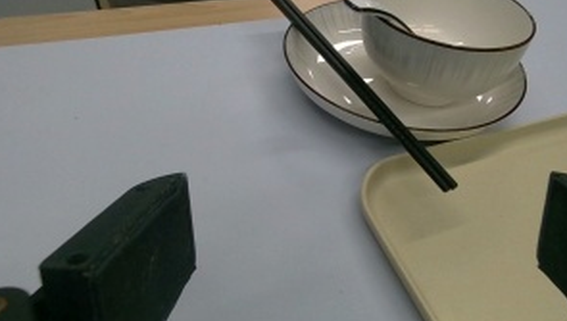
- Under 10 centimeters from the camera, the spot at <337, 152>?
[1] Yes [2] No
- [2] No
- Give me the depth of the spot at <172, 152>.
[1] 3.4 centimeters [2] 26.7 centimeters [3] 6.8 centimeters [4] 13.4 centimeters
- [2] 26.7 centimeters
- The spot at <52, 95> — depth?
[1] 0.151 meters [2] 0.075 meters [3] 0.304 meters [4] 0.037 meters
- [3] 0.304 meters
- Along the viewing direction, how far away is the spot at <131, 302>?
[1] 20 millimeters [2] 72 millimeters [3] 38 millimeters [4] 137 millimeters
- [2] 72 millimeters
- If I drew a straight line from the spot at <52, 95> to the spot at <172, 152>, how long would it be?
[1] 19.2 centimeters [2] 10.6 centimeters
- [2] 10.6 centimeters
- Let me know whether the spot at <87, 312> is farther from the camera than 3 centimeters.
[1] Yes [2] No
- [1] Yes
